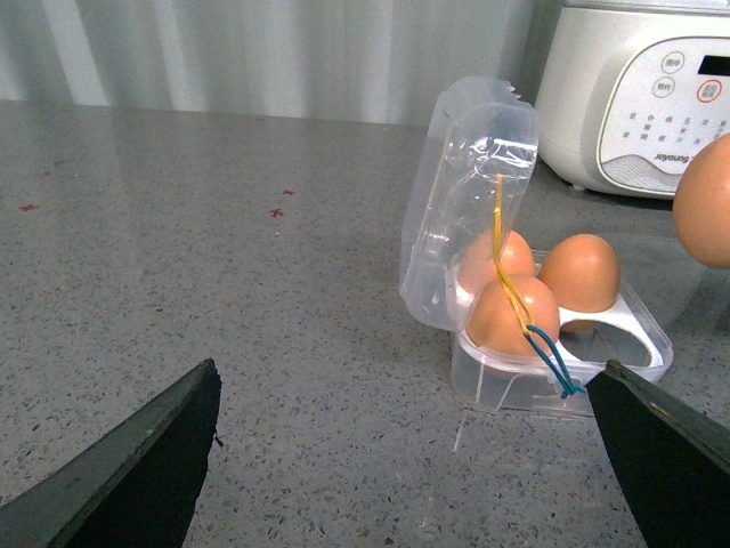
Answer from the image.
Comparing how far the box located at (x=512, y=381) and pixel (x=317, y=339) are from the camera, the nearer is the box located at (x=512, y=381).
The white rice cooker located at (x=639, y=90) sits 396 mm from the camera.
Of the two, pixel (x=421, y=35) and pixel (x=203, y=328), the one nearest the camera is pixel (x=203, y=328).
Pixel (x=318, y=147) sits 590 mm from the camera.
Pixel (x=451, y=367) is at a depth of 233 mm.
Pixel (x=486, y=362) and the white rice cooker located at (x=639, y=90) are 335 mm apart.
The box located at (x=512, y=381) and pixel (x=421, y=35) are 590 mm apart.
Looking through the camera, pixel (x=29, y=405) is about 211 mm away.
